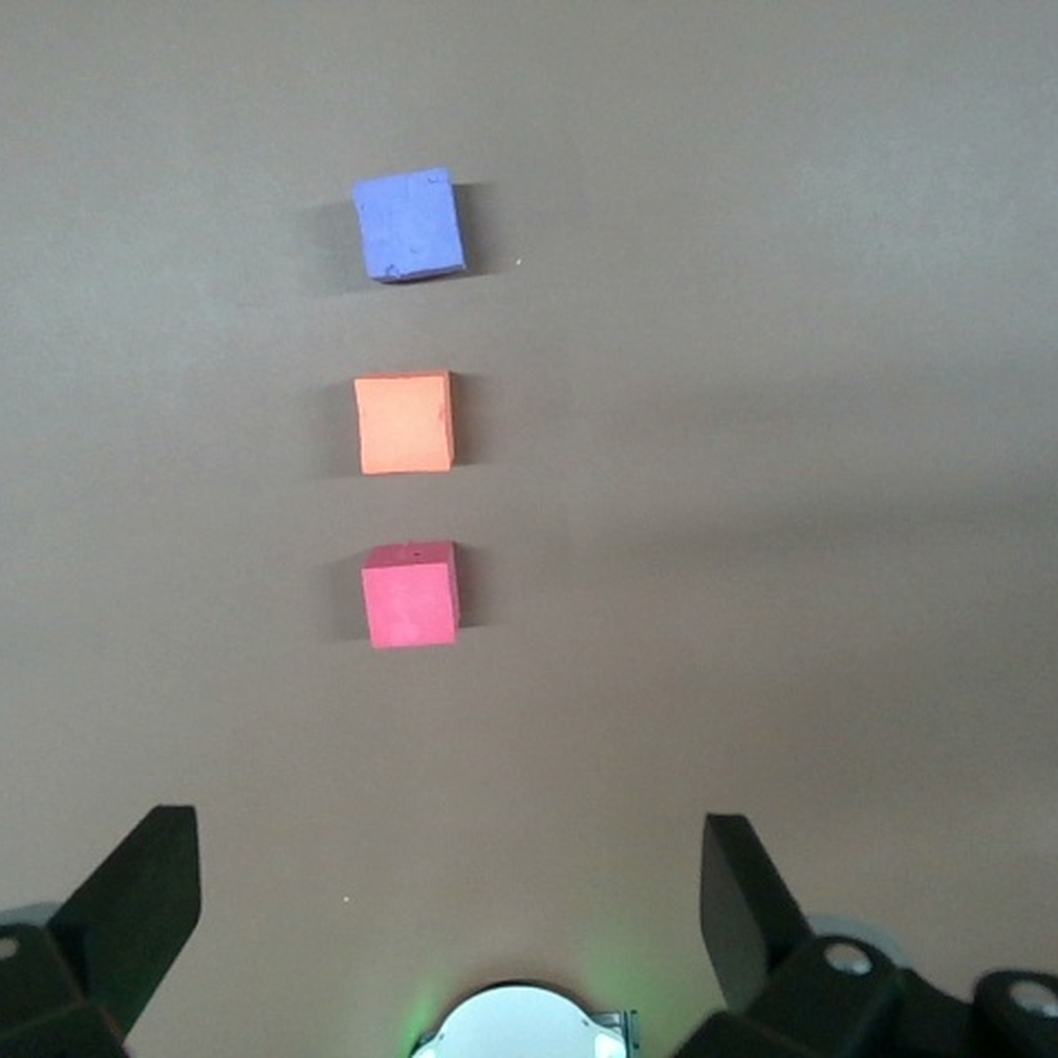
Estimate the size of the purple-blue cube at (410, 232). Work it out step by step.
Physical size ≈ 6.3 cm
Edge pixels: (401, 175), (419, 280)
Size in the image = sqrt((419 - 401)^2 + (280 - 175)^2) = 107 px
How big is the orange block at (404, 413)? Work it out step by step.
Physical size ≈ 6.5 cm
Edge pixels: (402, 373), (408, 472)
Size in the image = sqrt((408 - 402)^2 + (472 - 373)^2) = 99 px
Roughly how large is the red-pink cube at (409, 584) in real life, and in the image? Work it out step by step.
Physical size ≈ 7.6 cm
Edge pixels: (407, 543), (414, 646)
Size in the image = sqrt((414 - 407)^2 + (646 - 543)^2) = 103 px
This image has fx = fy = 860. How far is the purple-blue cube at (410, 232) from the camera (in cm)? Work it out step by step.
Distance = focal length * physical size / size in the image = 860 * 6.3 / 107 = 50.6 cm
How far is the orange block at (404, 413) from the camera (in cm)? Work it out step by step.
Distance = focal length * physical size / size in the image = 860 * 6.5 / 99 = 56.5 cm
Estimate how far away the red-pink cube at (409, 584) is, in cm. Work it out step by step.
Distance = focal length * physical size / size in the image = 860 * 7.6 / 103 = 63.5 cm
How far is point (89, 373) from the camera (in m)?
0.613
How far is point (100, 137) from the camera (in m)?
0.575
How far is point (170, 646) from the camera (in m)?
0.664
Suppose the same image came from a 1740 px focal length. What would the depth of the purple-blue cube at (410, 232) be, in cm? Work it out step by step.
Distance = focal length * physical size / size in the image = 1740 * 6.3 / 107 = 102.4 cm
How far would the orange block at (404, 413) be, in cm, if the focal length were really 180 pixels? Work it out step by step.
Distance = focal length * physical size / size in the image = 180 * 6.5 / 99 = 11.8 cm
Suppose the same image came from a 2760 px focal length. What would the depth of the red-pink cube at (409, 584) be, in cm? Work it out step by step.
Distance = focal length * physical size / size in the image = 2760 * 7.6 / 103 = 203.7 cm
